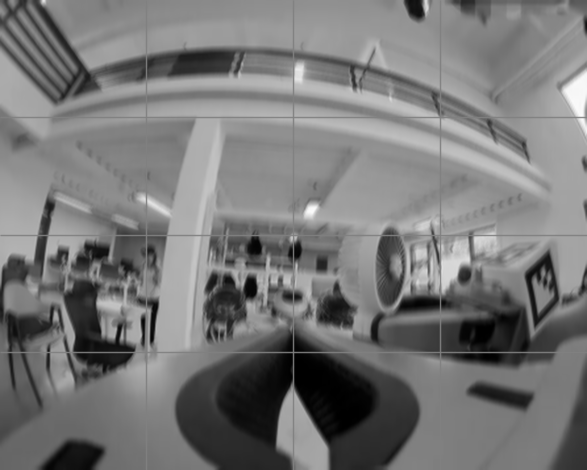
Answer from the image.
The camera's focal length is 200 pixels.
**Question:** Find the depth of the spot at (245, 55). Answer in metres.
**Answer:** 1.90 m

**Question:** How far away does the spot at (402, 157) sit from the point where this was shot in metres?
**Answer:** 1.85 m

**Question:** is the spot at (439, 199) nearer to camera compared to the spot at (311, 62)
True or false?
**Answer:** False

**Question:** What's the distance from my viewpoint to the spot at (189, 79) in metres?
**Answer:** 1.41 m

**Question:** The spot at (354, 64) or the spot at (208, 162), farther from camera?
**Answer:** The spot at (354, 64)

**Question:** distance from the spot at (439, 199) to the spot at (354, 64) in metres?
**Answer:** 2.59 m

